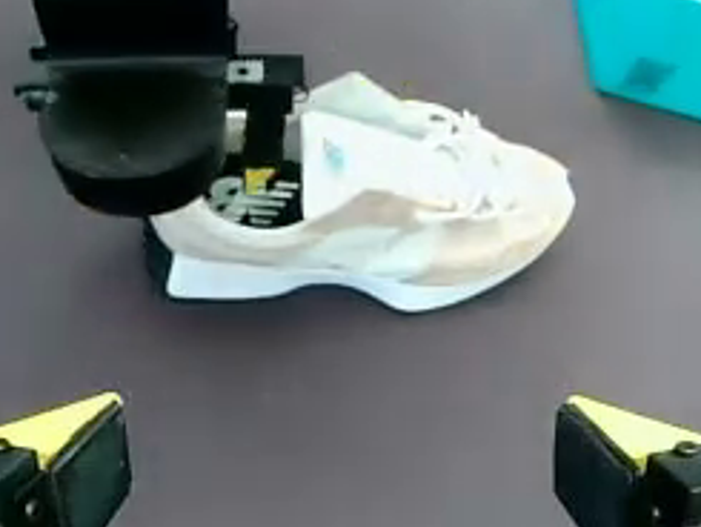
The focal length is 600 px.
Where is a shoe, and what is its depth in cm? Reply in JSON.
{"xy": [422, 207], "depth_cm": 33.8}
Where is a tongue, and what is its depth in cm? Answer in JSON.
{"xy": [350, 158], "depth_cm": 33.7}
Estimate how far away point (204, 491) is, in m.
0.319
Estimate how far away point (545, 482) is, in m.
0.352
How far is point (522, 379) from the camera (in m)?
0.386
